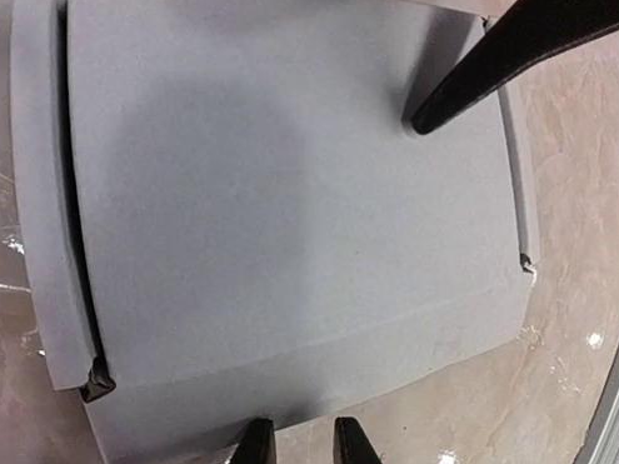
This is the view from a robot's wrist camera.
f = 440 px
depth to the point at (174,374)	3.2 in.
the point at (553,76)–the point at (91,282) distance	7.9 in.
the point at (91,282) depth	2.9 in.
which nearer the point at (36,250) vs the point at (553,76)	The point at (36,250).
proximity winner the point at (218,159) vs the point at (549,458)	The point at (218,159).
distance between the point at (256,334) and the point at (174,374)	0.7 in.
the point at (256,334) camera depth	3.4 in.
